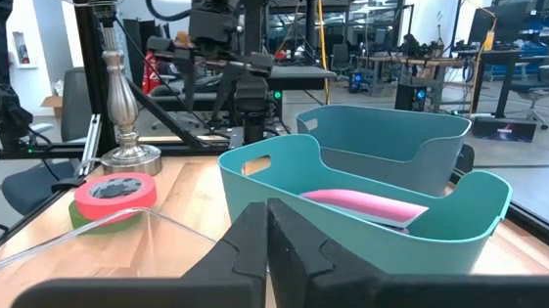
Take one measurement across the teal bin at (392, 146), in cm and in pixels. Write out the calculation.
Real span ≈ 27.7 cm
Edges: (298, 119), (456, 158)
Span in the image = sqrt((456 - 298)^2 + (158 - 119)^2) = 163 px
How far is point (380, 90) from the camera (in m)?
5.42
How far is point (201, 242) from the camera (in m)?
0.43
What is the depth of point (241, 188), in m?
0.34
